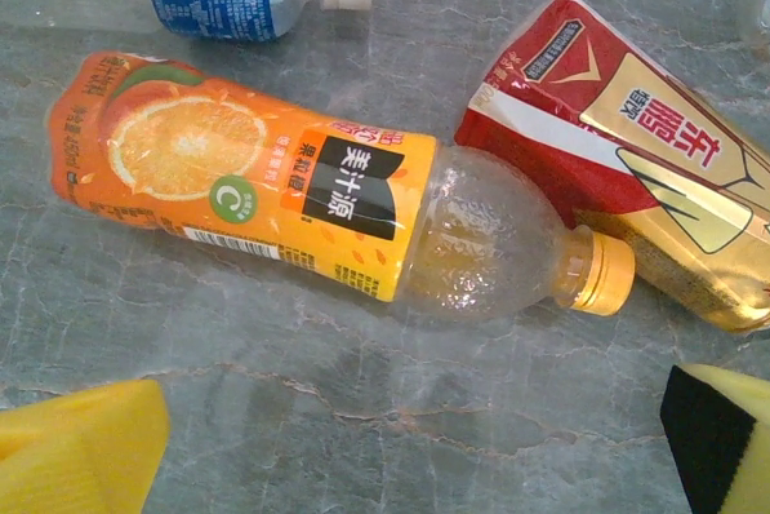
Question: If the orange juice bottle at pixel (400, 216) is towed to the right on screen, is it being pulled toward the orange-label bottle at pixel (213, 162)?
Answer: no

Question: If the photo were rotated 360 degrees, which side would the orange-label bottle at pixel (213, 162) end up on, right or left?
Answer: left

